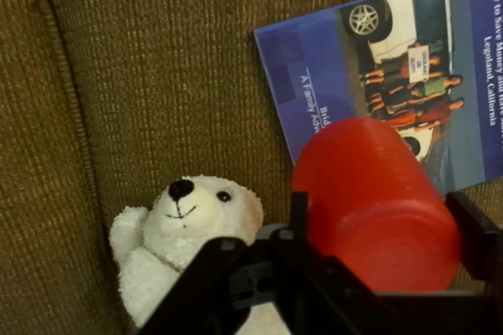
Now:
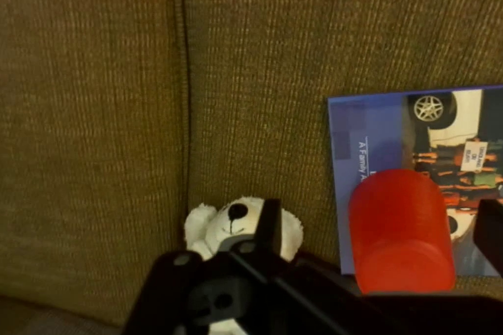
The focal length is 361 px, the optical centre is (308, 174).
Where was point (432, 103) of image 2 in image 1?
[366, 13]
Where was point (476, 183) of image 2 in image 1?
[427, 94]
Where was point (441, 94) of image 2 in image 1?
[373, 0]
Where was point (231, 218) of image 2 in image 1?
[176, 198]
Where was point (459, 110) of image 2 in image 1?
[395, 15]
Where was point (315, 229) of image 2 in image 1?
[274, 197]
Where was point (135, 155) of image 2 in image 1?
[13, 169]
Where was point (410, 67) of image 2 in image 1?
out of view
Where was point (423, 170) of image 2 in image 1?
[373, 92]
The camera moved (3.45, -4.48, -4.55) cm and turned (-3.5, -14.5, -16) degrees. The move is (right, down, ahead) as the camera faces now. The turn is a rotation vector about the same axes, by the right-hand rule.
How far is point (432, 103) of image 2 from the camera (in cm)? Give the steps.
Same point in image 1: (366, 13)
Lens distortion: small
Corrected for the turn = (366, 13) rotated by (3.5, 14.5, 16) degrees = (521, 8)
Parallax in y = 8 - 103 = -95 px
Pixels from centre = 8 - 174 = -166 px
Depth = (focal length * move down - pixels from centre * move ahead) / parallax = (361 * (-4.48) - (-166) * (-4.55)) / (-95) = (-1617.28 - 755.3) / (-95) = -2372.58 / (-95) = 25.0 cm
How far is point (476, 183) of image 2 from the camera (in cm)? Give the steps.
Same point in image 1: (427, 94)
Lens distortion: small
Corrected for the turn = (427, 94) rotated by (3.5, 14.5, 16) degrees = (566, 114)
Parallax in x = 566 - 476 = 90 px
Pixels from centre = 566 - 308 = 258 px
Depth = (focal length * move right - pixels from centre * move ahead) / parallax = (361 * 3.45 - 258 * (-4.55)) / 90 = (1245.45 - (-1173.9)) / 90 = 2419.35 / 90 = 26.9 cm
